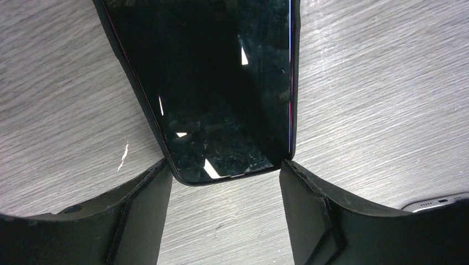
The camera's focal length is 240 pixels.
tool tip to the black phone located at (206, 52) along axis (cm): 1.1
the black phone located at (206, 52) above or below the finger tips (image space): above
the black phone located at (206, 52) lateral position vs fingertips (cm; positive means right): -0.9
